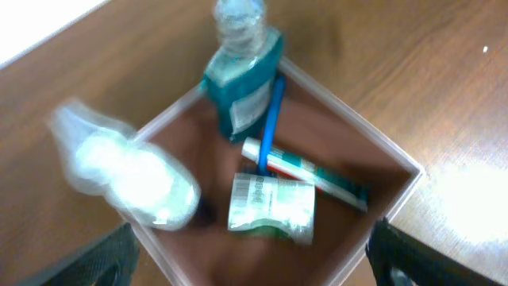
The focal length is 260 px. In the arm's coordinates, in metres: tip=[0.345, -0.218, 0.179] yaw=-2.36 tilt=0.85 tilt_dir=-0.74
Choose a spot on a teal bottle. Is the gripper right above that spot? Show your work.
Teal bottle: at (240, 70)
Where the gripper would land: (263, 244)
Offset right in the image: about -0.013 m
Offset up in the image: about 0.115 m
Image right, in the arm's axes = (cos(yaw), sin(yaw)) = (cos(-2.36), sin(-2.36)) = (-0.710, -0.704)
Image up, in the arm's axes = (-sin(yaw), cos(yaw)) = (0.704, -0.710)
Move = offset right * image right + offset up * image up = -0.013 * (-0.710, -0.704) + 0.115 * (0.704, -0.710) = (0.090, -0.072) m
Goal = tip + move = (0.345, -0.218) + (0.090, -0.072) = (0.435, -0.290) m
Distance to move = sqrt(0.090^2 + (-0.072)^2) = 0.115 m
Lined up (within 0.02 m)? 0.115 >= 0.02, so no
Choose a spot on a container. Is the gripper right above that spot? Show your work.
Container: at (205, 257)
Where the gripper would land: (263, 244)
Offset right in the image: about -0.059 m
Offset up in the image: about -0.013 m
Image right, in the arm's axes = (cos(yaw), sin(yaw)) = (cos(-2.36), sin(-2.36)) = (-0.710, -0.704)
Image up, in the arm's axes = (-sin(yaw), cos(yaw)) = (0.704, -0.710)
Move = offset right * image right + offset up * image up = -0.059 * (-0.710, -0.704) + (-0.013) * (0.704, -0.710) = (0.033, 0.051) m
Goal = tip + move = (0.345, -0.218) + (0.033, 0.051) = (0.378, -0.167) m
Distance to move = sqrt(0.033^2 + 0.051^2) = 0.061 m
Lined up (within 0.02 m)? 0.061 >= 0.02, so no
